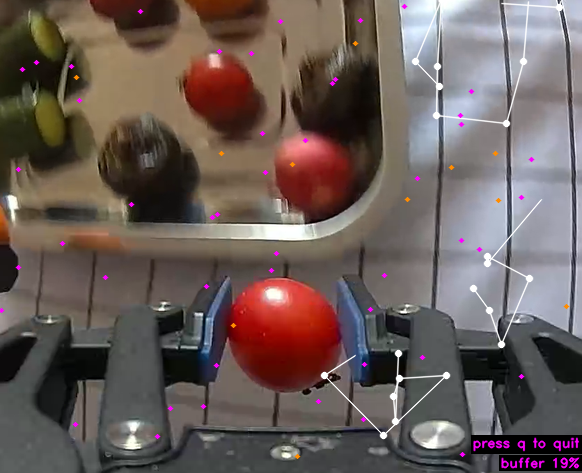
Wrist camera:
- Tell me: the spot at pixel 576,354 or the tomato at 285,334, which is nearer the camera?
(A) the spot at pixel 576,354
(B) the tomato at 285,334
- (A)
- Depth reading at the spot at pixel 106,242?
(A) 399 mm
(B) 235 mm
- (B)
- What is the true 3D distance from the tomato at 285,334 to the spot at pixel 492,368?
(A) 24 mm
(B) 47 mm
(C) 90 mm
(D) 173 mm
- (B)
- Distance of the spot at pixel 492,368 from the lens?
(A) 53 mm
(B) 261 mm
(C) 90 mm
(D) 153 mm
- (C)
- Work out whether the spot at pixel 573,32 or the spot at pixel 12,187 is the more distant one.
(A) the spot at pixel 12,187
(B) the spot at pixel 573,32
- (A)
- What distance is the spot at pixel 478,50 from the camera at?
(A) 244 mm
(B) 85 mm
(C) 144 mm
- (A)
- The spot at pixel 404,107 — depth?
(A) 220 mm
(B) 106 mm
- (A)
